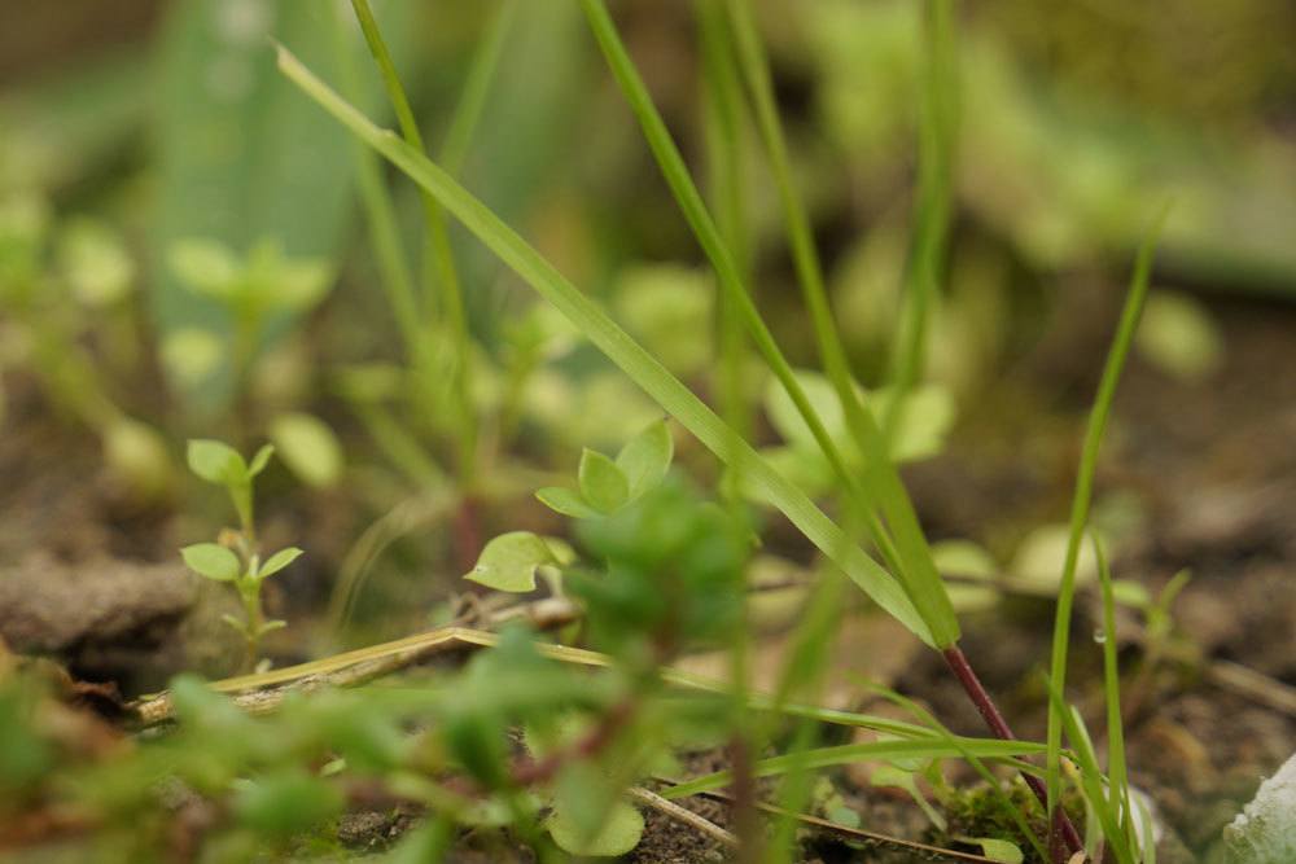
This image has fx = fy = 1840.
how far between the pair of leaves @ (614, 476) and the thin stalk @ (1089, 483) About 3.8 centimeters
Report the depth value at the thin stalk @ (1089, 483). About 14.7 centimeters
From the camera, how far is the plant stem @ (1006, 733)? About 15.3 centimeters
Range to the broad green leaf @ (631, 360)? About 15.3 centimeters
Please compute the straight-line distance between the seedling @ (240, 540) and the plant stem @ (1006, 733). About 7.0 centimeters
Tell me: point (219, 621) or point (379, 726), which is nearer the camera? Point (379, 726)
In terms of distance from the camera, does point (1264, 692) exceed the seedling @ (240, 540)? Yes
